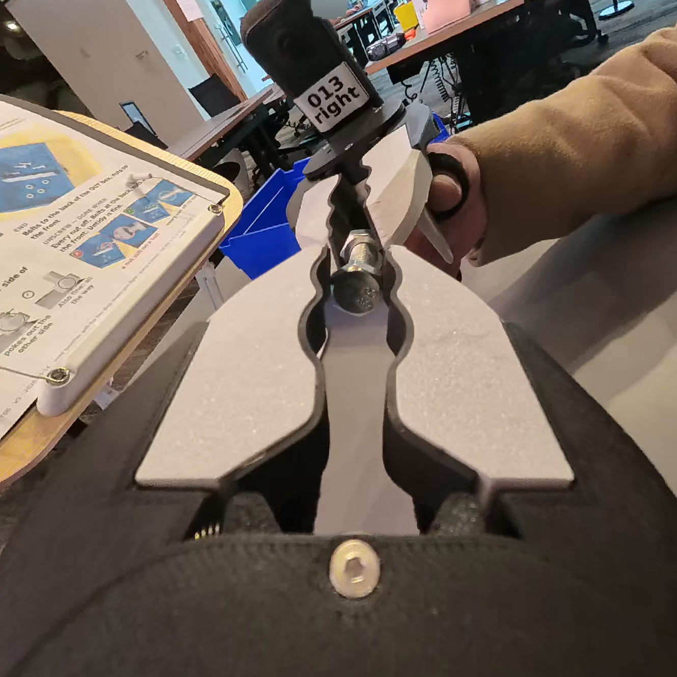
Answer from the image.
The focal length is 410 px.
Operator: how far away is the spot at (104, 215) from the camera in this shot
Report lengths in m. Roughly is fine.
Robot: 0.35 metres
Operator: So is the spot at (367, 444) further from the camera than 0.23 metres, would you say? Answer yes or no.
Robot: yes
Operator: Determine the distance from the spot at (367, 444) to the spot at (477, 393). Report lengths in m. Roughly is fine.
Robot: 0.27 metres
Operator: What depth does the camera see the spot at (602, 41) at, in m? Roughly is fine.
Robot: 2.47 metres
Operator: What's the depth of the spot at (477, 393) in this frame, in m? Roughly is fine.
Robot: 0.08 metres
